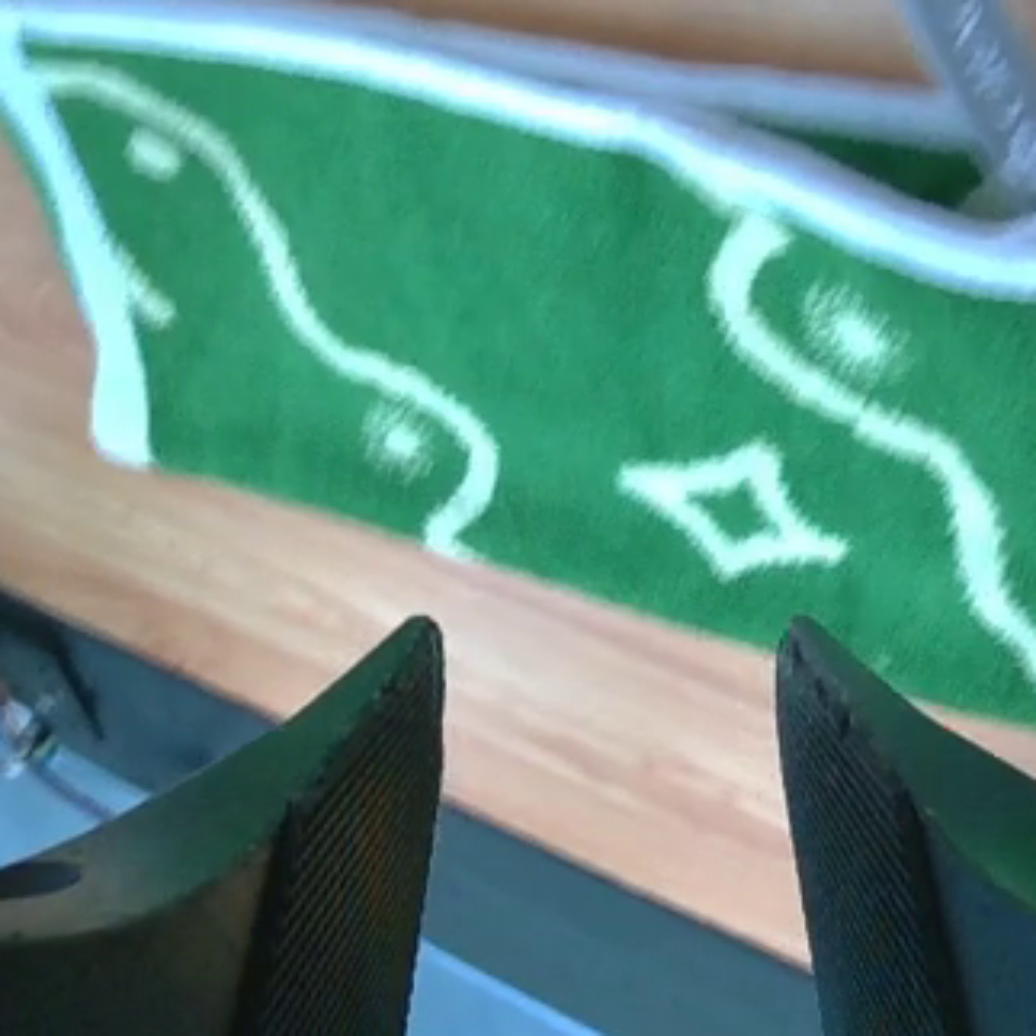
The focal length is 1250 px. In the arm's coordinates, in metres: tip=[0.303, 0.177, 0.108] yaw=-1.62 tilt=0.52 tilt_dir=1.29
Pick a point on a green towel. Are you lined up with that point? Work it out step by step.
Green towel: pixel (659, 338)
Spot straight below the gripper: (836, 327)
Gap right in the picture ≈ -0.033 m
Gap up in the picture ≈ -0.016 m
Picture right, in the arm's axes = (cos(yaw), sin(yaw)) = (cos(-1.62), sin(-1.62)) = (-0.049, -0.999)
Picture up, in the arm's axes = (-sin(yaw), cos(yaw)) = (0.999, -0.049)
Move = gap right × picture right + gap up × picture up = -0.033 × (-0.049, -0.999) + (-0.016) × (0.999, -0.049) = (-0.014, 0.034) m
New position = tip + move = (0.303, 0.177) + (-0.014, 0.034) = (0.289, 0.211) m
Length of the move = √((-0.014)² + 0.034²) = 0.037 m
Lined up (within 0.02 m)? 0.037 ≥ 0.02, so no
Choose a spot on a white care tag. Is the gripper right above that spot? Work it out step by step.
White care tag: pixel (967, 33)
Spot straight below the gripper: (836, 327)
Gap right in the picture ≈ 0.011 m
Gap up in the picture ≈ 0.049 m
Picture right, in the arm's axes = (cos(yaw), sin(yaw)) = (cos(-1.62), sin(-1.62)) = (-0.049, -0.999)
Picture up, in the arm's axes = (-sin(yaw), cos(yaw)) = (0.999, -0.049)
Move = gap right × picture right + gap up × picture up = 0.011 × (-0.049, -0.999) + 0.049 × (0.999, -0.049) = (0.048, -0.013) m
New position = tip + move = (0.303, 0.177) + (0.048, -0.013) = (0.351, 0.164) m
Length of the move = √(0.048² + (-0.013)²) = 0.050 m
Lined up (within 0.02 m)? 0.050 ≥ 0.02, so no
